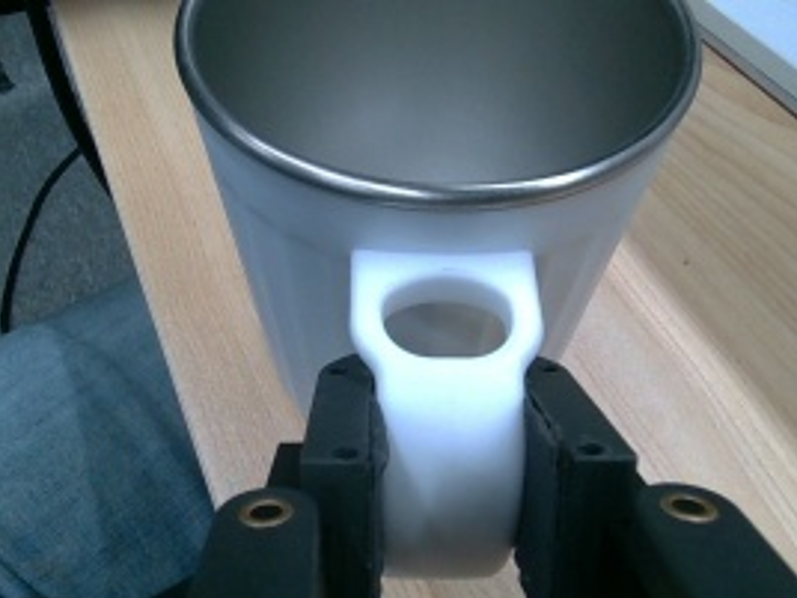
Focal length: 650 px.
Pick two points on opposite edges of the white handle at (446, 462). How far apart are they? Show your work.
Actual size ≈ 4.1 cm
Endpoints: (446, 254), (446, 575)
Apparent size = 575 − 254 = 321 px
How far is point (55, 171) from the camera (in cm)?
109.1
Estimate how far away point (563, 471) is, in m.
0.069
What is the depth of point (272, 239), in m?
0.092
